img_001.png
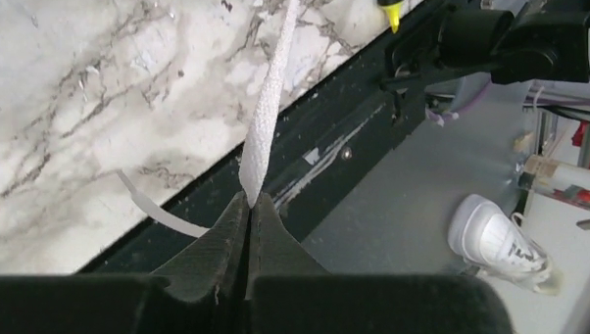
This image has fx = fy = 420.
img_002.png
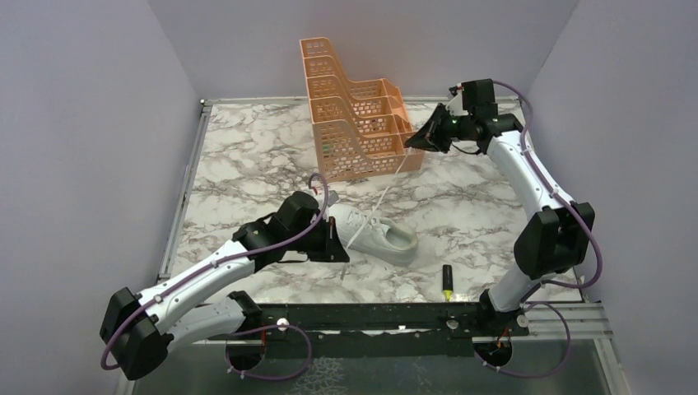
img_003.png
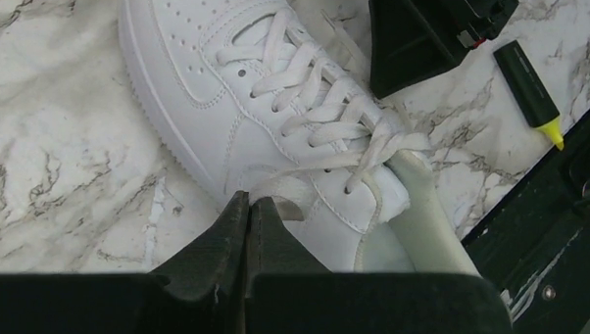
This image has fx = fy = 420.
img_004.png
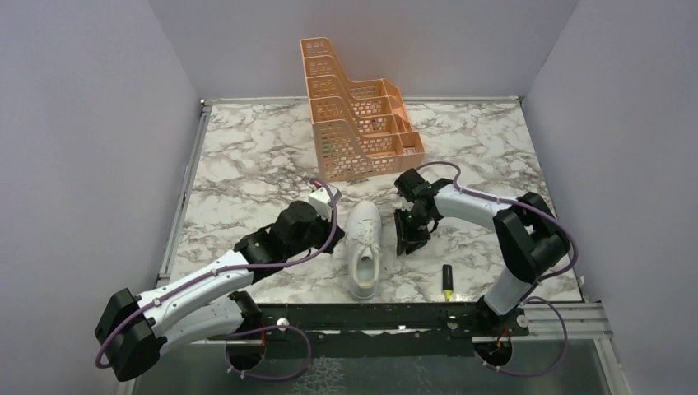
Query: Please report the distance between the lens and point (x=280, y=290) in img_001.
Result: 3.4 cm
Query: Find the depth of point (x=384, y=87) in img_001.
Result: 41.0 cm
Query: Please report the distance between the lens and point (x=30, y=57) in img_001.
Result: 19.5 cm
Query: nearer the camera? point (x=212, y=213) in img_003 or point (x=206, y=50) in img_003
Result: Point (x=206, y=50) in img_003
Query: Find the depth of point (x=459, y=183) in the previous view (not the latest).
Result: 33.9 cm
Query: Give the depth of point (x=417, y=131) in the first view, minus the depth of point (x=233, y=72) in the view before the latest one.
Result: 28.6 cm
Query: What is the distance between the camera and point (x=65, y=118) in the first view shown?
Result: 21.5 cm
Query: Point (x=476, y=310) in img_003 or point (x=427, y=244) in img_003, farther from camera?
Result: Point (x=427, y=244) in img_003
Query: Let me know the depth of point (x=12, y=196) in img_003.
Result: 22.8 cm
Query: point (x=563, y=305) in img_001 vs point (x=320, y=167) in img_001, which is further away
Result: Point (x=563, y=305) in img_001
